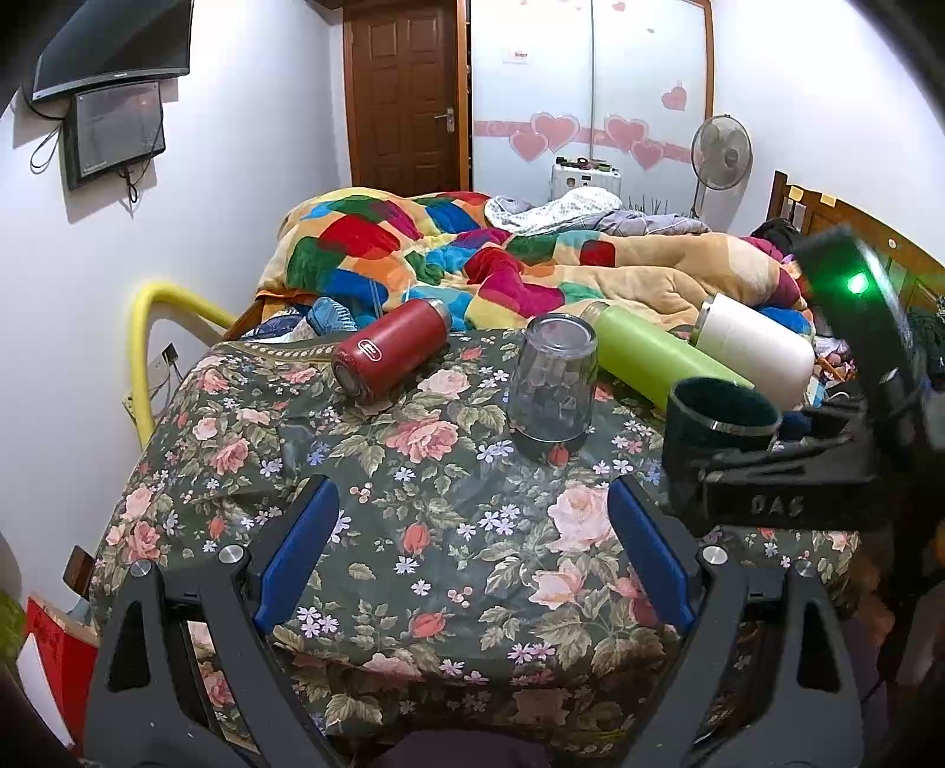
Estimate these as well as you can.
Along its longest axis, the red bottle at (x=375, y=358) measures 13cm.
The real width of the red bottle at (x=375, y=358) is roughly 6cm.
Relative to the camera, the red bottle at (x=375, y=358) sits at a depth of 29cm.
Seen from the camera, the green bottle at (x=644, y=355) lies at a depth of 28cm.
